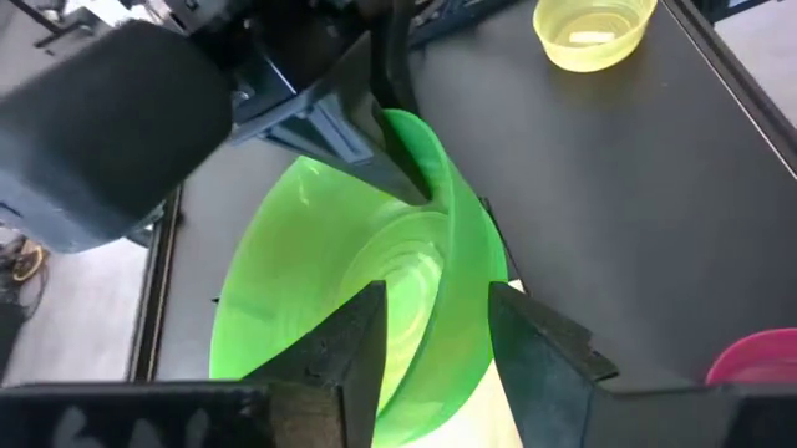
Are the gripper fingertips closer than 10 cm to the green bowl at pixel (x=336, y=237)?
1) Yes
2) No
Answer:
1) Yes
